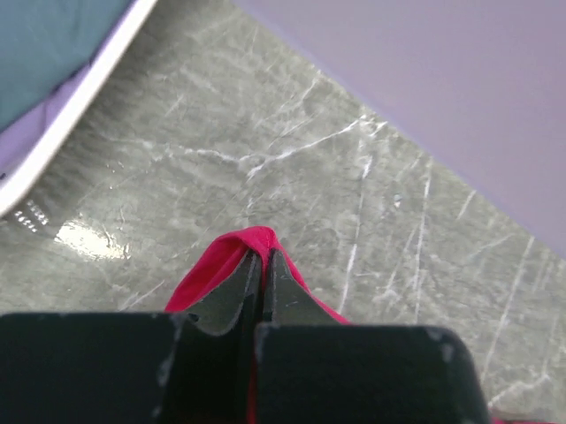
For this image, determine the depth of the point at (204,140). (Unit: meters)
Answer: approx. 0.325 m
Depth comparison between the point at (118,182) and the point at (520,200): which is farther?
Answer: the point at (520,200)
What distance is the point at (114,299) from the camera at, in meters?
Answer: approx. 0.273 m
From where this photo was taken, how far away is the point at (13,155), in meters?
Answer: approx. 0.240 m
Okay, the point at (286,137) versus the point at (123,202): which one's closer to the camera?
Answer: the point at (123,202)
What's the straight distance from the point at (13,155) over to the point at (286,137), in meters?
Answer: approx. 0.233 m
